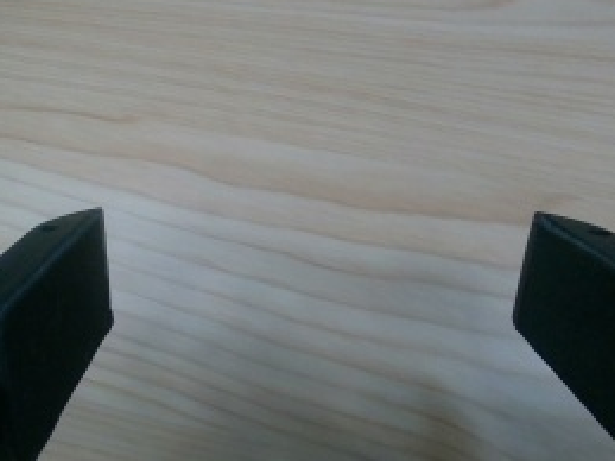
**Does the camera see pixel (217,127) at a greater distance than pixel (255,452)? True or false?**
true

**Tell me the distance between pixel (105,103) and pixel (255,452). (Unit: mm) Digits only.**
125

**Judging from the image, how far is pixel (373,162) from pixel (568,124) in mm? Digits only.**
65

